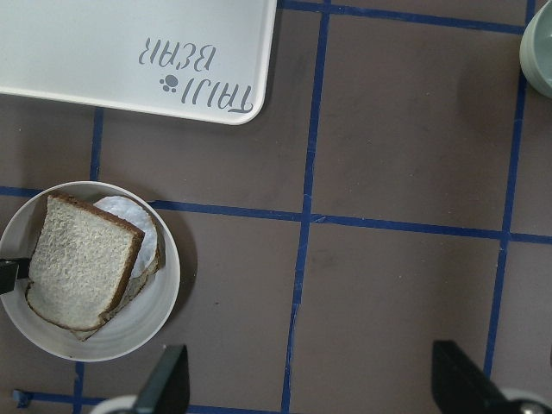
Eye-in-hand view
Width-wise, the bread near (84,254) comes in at 4.2in.
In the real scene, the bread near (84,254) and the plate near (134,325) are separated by 4.0in, point to point.
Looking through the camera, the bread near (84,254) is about 16.5in away.
